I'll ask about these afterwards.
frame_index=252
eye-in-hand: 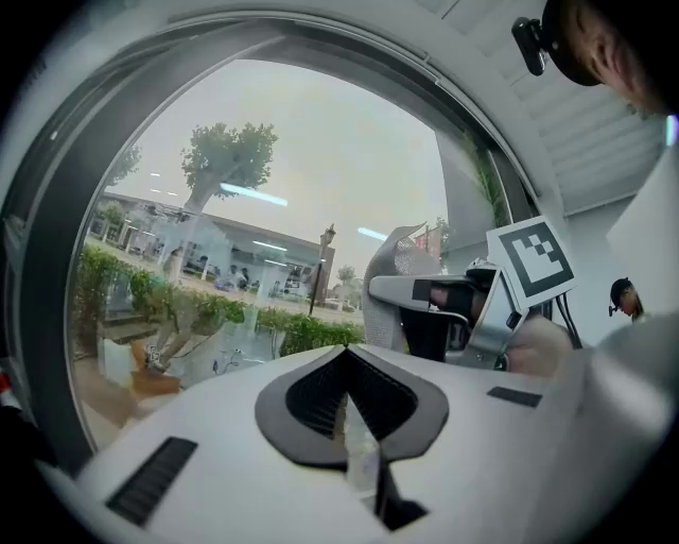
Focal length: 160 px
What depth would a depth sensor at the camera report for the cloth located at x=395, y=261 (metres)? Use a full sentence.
The distance from the camera to the cloth located at x=395, y=261 is 0.178 meters.
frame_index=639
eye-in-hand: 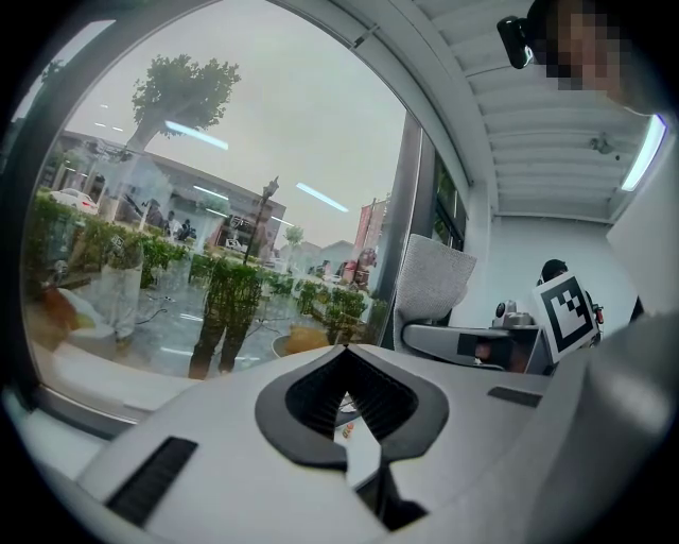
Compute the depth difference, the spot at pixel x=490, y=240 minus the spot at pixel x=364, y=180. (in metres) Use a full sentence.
The additional distance from the camera to the spot at pixel x=490, y=240, beyond the spot at pixel x=364, y=180, is 0.506 meters.
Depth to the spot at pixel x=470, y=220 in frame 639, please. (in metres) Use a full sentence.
The z-distance from the camera to the spot at pixel x=470, y=220 in frame 639 is 1.369 meters.
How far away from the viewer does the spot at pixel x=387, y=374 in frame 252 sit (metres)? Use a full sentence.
The photo places the spot at pixel x=387, y=374 in frame 252 at a depth of 0.077 meters.
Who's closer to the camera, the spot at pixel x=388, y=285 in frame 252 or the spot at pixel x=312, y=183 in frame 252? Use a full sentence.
When the spot at pixel x=388, y=285 in frame 252 and the spot at pixel x=312, y=183 in frame 252 are compared by distance to the camera, the closer is the spot at pixel x=388, y=285 in frame 252.
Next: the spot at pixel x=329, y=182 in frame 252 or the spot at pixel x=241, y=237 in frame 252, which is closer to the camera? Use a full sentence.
Depth-wise, of the spot at pixel x=329, y=182 in frame 252 and the spot at pixel x=241, y=237 in frame 252, the nearer is the spot at pixel x=241, y=237 in frame 252.
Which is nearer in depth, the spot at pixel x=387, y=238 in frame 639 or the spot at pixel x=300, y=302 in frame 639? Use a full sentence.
Looking at the spot at pixel x=387, y=238 in frame 639 and the spot at pixel x=300, y=302 in frame 639, the camera sits closer to the spot at pixel x=300, y=302 in frame 639.
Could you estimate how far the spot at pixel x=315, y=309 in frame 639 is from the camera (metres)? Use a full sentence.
The estimated depth of the spot at pixel x=315, y=309 in frame 639 from the camera is 0.642 meters.
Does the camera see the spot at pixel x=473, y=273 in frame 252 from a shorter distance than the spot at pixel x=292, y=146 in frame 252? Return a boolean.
true
